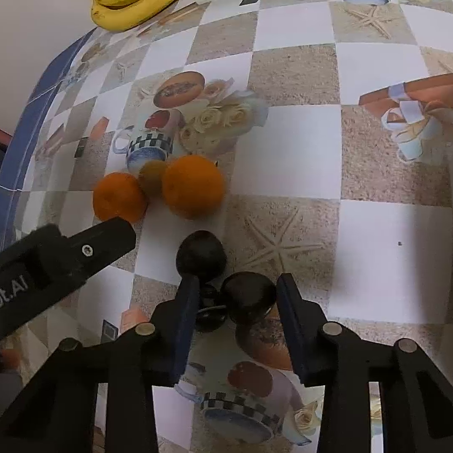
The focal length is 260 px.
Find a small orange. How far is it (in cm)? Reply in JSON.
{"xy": [192, 184], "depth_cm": 13.4}
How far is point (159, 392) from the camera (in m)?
0.141
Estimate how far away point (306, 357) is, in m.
0.067
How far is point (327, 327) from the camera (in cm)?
7.5
